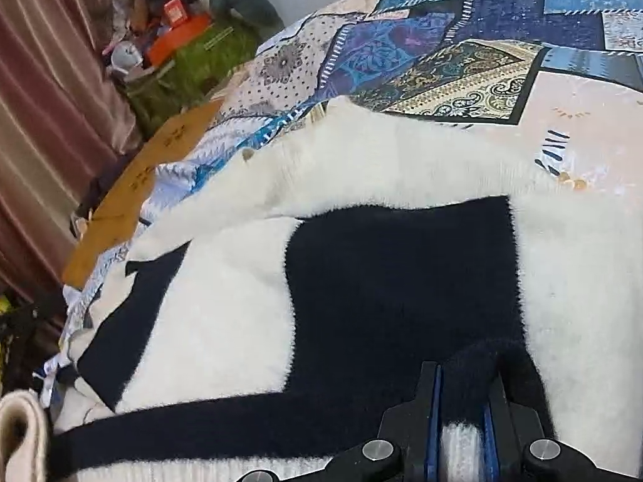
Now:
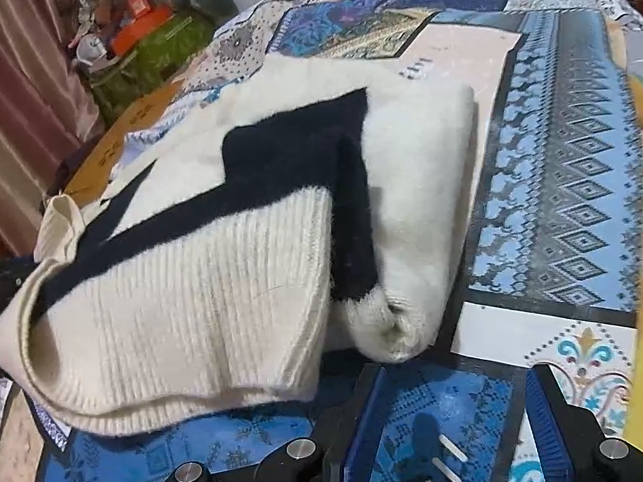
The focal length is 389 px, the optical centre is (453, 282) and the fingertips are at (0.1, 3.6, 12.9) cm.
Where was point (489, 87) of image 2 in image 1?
out of view
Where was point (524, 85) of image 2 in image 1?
out of view
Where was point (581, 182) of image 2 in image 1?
out of view
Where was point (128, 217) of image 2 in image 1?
[154, 349]
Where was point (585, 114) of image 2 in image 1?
out of view
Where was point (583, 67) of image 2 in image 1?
out of view
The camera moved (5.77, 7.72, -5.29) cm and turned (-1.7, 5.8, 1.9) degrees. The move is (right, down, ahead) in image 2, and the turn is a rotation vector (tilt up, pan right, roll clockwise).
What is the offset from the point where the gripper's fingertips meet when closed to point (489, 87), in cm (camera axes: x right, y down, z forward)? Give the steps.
In image 1: out of view, so can't triangulate
Depth by eye: about 22.4 cm
Right of the camera: about 2.3 cm
Down from the camera: about -12.4 cm
Offset = (right, down, depth) - fingertips = (2.3, -12.4, 22.4) - (0.1, 3.6, 12.9) = (2.2, -16.0, 9.5) cm
Between the fingers? no
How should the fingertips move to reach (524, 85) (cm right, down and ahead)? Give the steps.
In image 1: out of view, so can't triangulate
Depth by eye: about 22.4 cm
Right of the camera: about 4.6 cm
Down from the camera: about -12.7 cm
Offset = (right, down, depth) - fingertips = (4.6, -12.7, 22.4) - (0.1, 3.6, 12.9) = (4.5, -16.3, 9.5) cm
Between the fingers? no
